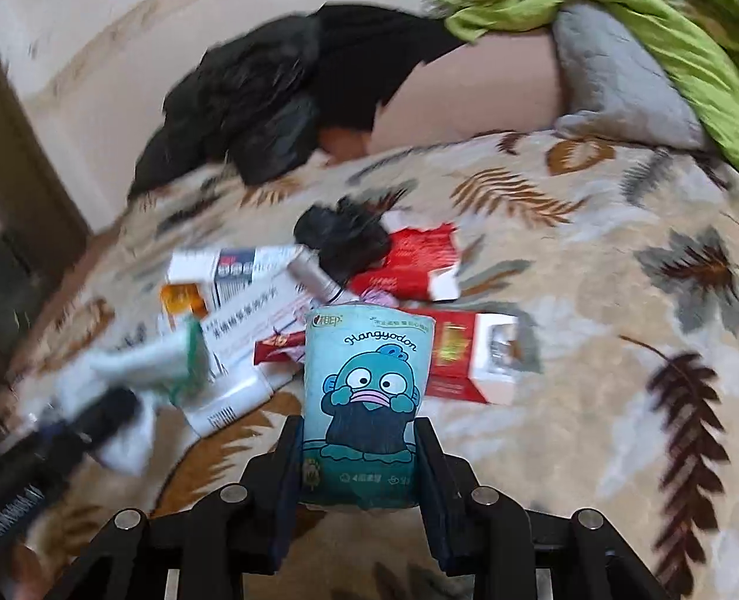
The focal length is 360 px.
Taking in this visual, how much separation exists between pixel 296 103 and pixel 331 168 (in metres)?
0.14

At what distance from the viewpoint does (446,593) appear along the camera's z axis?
0.12 m

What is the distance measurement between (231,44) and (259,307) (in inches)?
26.47

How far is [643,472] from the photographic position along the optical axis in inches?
5.11

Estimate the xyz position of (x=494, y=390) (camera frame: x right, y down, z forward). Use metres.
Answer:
(0.072, 0.051, 0.192)

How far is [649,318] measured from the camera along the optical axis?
20.0 centimetres

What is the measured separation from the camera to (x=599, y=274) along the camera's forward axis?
24.5 centimetres

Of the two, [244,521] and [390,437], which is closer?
[244,521]

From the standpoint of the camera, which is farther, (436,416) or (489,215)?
(489,215)

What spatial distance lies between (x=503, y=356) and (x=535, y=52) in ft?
2.01

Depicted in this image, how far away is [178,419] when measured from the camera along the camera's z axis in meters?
0.24

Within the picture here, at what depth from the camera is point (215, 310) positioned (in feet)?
0.77

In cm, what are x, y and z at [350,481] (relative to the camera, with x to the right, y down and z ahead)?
(-0.6, 5.6, 10.2)

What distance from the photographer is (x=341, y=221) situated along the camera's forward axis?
26.6 cm

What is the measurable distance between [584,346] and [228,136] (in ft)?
2.04

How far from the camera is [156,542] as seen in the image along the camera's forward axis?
56 millimetres

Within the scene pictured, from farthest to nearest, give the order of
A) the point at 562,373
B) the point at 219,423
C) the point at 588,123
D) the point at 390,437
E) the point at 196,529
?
the point at 588,123
the point at 219,423
the point at 562,373
the point at 390,437
the point at 196,529

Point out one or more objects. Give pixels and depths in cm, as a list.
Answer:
- black bag (344,239): 25.6 cm
- blue tissue pack (368,397): 11.2 cm
- red box (467,362): 20.0 cm
